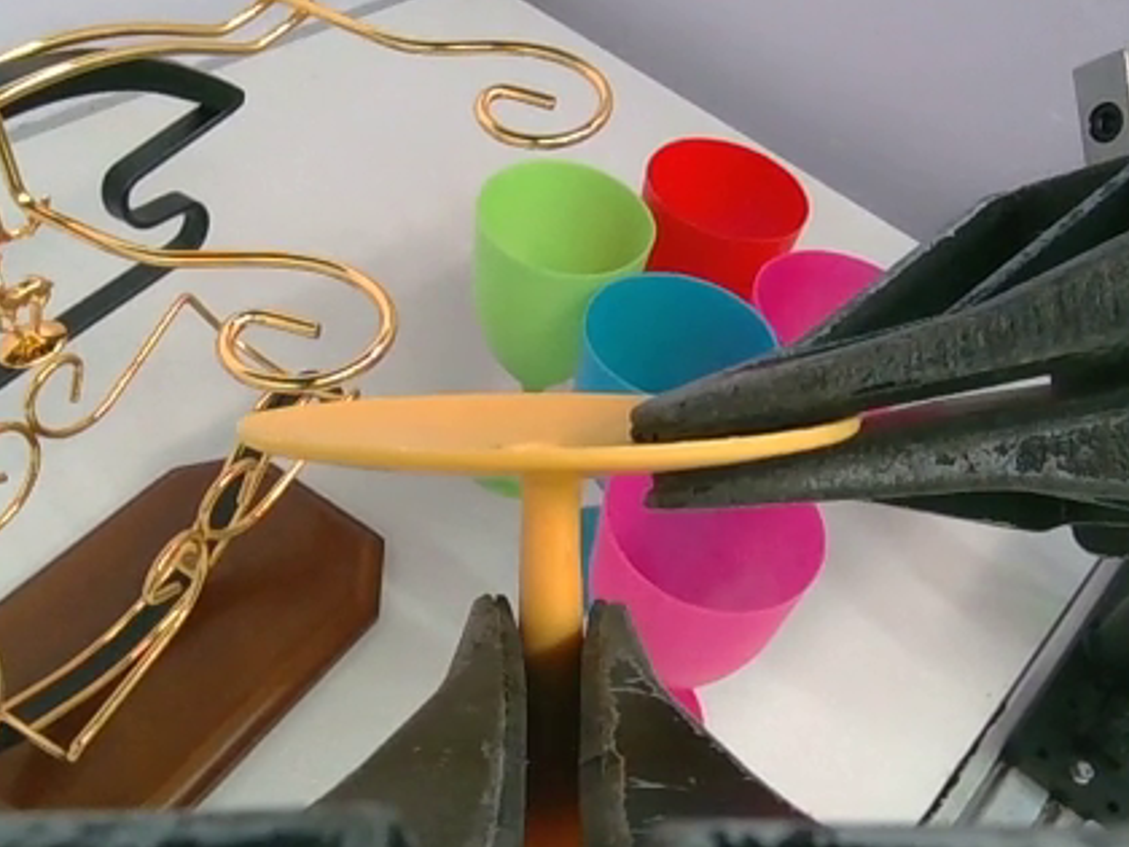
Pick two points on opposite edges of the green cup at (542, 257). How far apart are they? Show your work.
Real size ≈ 9.9 cm
Endpoints: (488, 342), (599, 170)
Apparent size = √((599 - 488)² + (342 - 170)²) = 205 px
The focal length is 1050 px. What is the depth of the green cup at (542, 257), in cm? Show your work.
Depth = focal length × real size / apparent size = 1050 × 9.9 / 205 = 50.7 cm
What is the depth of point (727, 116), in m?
0.918
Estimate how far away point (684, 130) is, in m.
0.840
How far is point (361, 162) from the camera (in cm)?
75.0
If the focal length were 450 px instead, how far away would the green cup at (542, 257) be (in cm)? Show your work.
Depth = focal length × real size / apparent size = 450 × 9.9 / 205 = 21.7 cm
